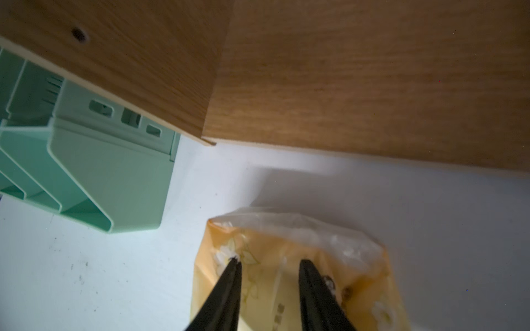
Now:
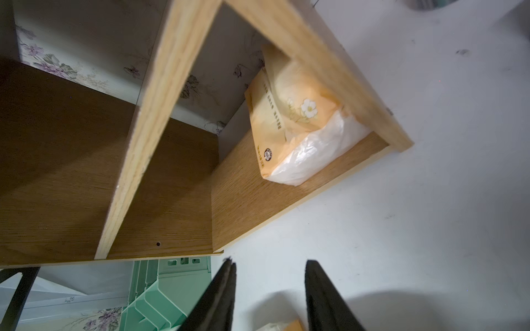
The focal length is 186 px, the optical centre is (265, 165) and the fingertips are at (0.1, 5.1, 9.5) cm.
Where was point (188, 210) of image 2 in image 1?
[182, 16]
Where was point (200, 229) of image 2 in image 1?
[192, 78]
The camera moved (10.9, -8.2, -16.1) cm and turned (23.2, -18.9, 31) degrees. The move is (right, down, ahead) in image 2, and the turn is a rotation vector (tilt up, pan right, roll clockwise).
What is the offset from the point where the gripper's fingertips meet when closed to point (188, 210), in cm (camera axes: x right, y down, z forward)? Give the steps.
Match in image 1: (182, 16)
Lens distortion: small, but non-square pixels can throw off triangulation
Depth ≈ 31.6 cm
Right of the camera ≈ -13.1 cm
Down from the camera ≈ 7.2 cm
From the fingertips = (right, down, depth) - fingertips = (-13.1, 7.2, 31.6) - (0.1, 5.1, 9.5) = (-13.2, 2.1, 22.1) cm
Would the fingertips close on that exact spot? no
